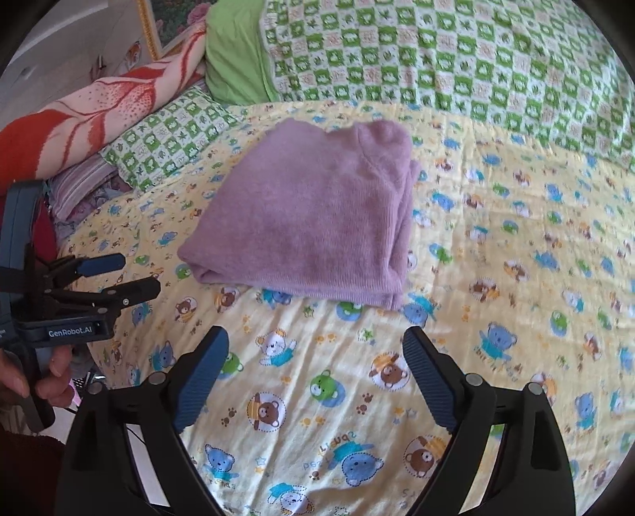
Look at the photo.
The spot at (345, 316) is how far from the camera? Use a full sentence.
Measured from the camera, the spot at (345, 316) is 20.2 cm away.
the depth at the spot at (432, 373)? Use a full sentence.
In camera coordinates, the spot at (432, 373) has a depth of 7.7 cm.
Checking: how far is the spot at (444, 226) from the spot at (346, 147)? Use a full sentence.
The distance from the spot at (444, 226) to the spot at (346, 147) is 15.1 cm.
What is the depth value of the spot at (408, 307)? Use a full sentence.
The camera is separated from the spot at (408, 307) by 20.1 cm.
